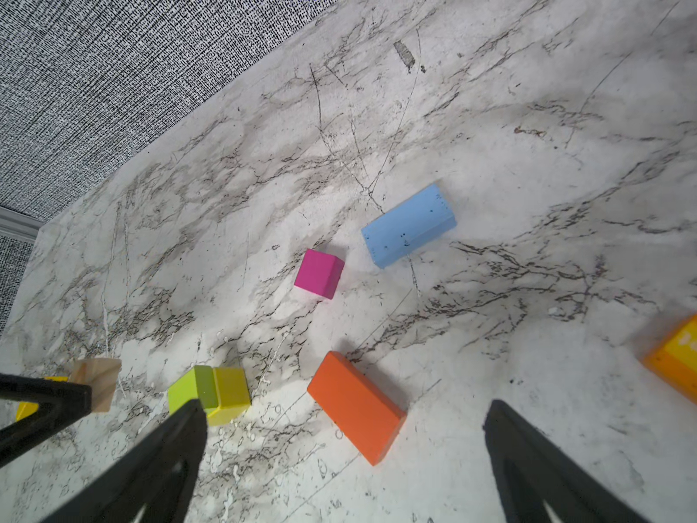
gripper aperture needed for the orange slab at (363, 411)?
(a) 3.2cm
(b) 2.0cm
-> a
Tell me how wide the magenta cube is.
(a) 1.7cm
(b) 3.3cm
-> b
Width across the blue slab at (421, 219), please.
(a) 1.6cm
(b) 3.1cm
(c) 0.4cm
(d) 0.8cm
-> b
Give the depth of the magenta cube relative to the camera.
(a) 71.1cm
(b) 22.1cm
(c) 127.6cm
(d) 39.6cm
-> b
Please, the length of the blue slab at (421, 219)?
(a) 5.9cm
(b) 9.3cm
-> a
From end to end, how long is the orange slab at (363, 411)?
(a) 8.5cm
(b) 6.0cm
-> b
